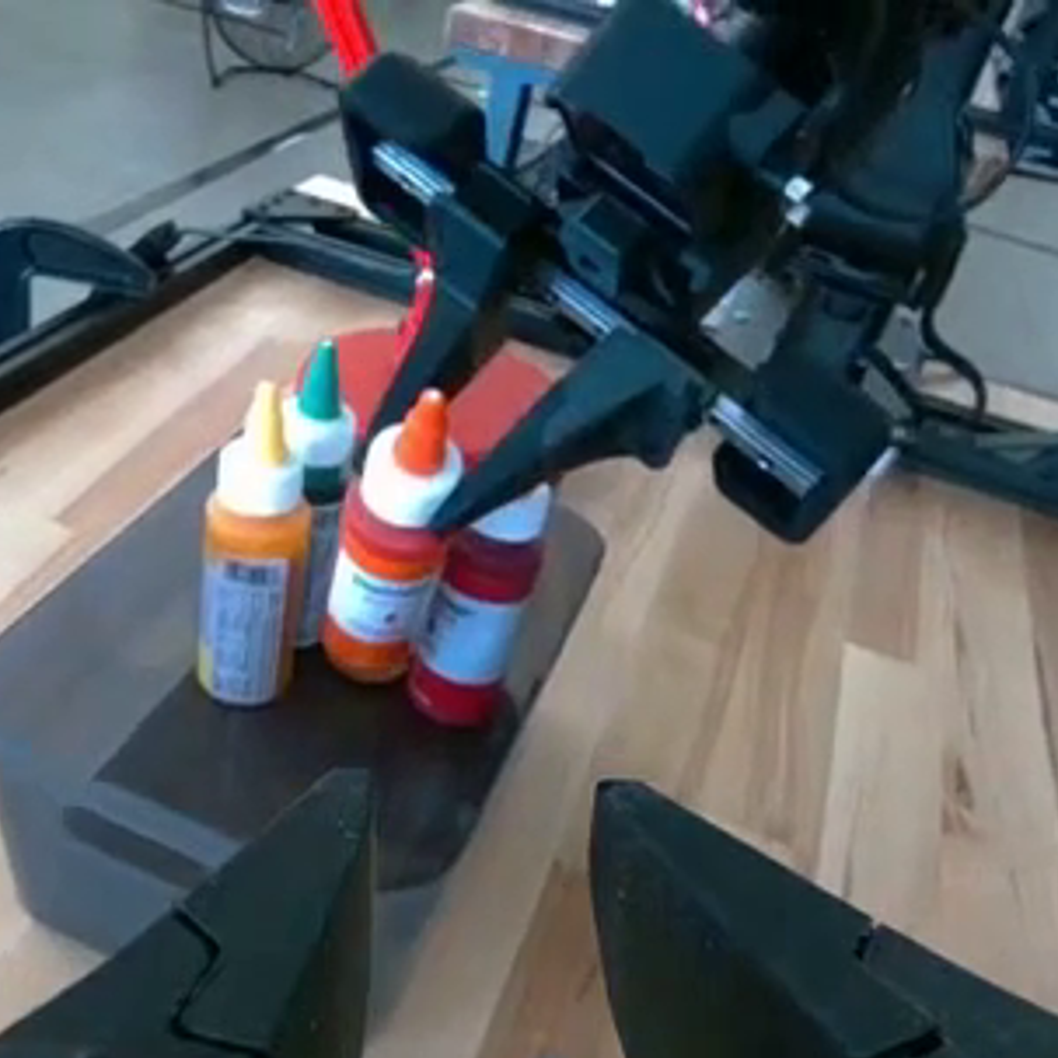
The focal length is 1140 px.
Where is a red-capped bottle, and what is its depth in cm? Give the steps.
Pixel: (490, 570)
Edges: (438, 588), (521, 613)
Apparent span = sqrt((521 - 438)^2 + (613 - 588)^2) = 87 px
Real span: about 2.8 cm
Distance = focal length * real span / apparent span = 1140 * 2.8 / 87 = 36.7 cm
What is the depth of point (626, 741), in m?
0.440
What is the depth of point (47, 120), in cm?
366.6
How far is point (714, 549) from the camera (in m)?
0.561
